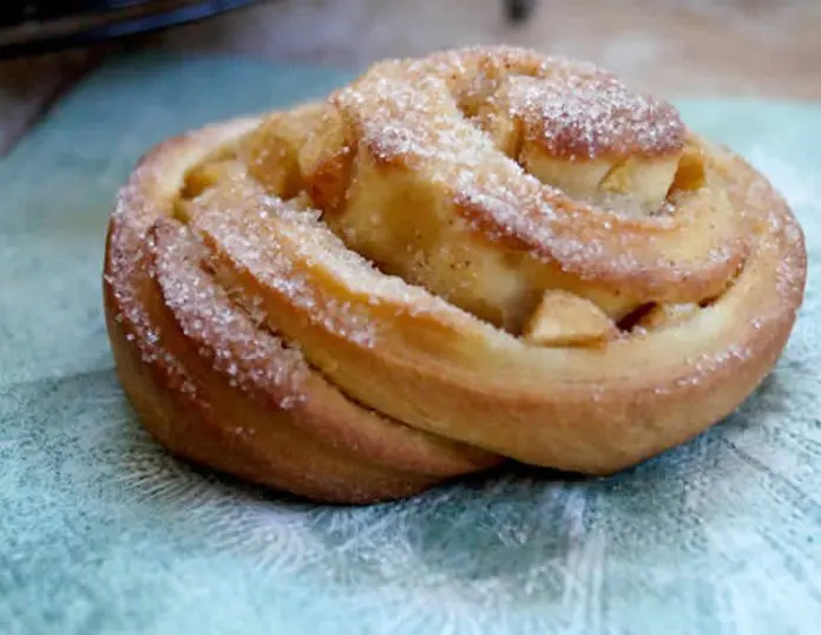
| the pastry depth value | 24.0 centimetres. |
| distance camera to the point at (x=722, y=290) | 25.0 centimetres. |
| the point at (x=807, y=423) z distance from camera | 25.7 centimetres. |
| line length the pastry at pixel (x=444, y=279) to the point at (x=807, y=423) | 6.5 centimetres. |
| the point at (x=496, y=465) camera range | 24.5 centimetres. |
